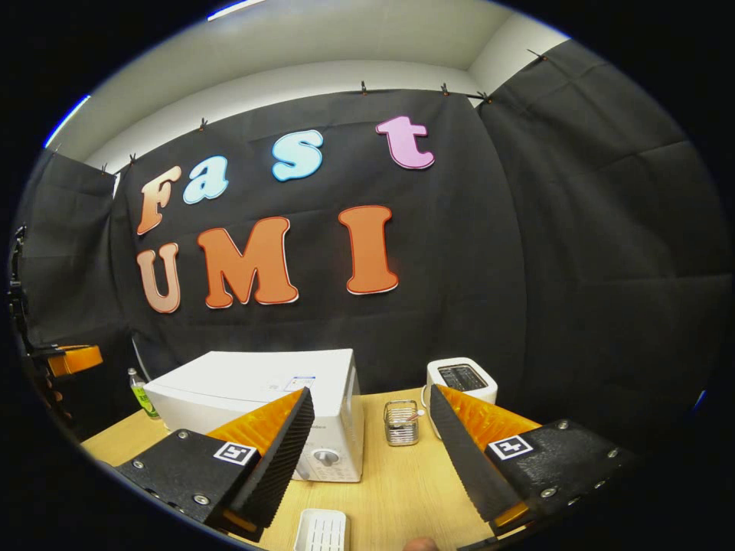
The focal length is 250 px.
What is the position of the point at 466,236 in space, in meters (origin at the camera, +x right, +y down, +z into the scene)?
(0.344, -0.157, 0.793)

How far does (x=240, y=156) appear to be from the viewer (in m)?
0.75

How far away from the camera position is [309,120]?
75.7 cm

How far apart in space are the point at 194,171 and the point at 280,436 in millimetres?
1126

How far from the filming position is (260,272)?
30.05 inches

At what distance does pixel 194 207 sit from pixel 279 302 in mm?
564

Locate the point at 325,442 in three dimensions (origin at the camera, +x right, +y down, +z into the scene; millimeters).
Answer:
(-62, 284, 283)

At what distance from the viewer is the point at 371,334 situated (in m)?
0.79

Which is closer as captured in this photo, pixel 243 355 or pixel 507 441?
pixel 507 441

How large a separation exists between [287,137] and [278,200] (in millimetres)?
296

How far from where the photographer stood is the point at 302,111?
2.471 feet

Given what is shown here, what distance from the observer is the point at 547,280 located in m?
0.71

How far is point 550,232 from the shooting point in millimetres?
679

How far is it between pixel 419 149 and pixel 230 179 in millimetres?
717

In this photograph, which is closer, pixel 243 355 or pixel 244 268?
pixel 243 355

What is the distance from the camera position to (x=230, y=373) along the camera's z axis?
422mm

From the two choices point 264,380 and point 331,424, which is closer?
point 331,424
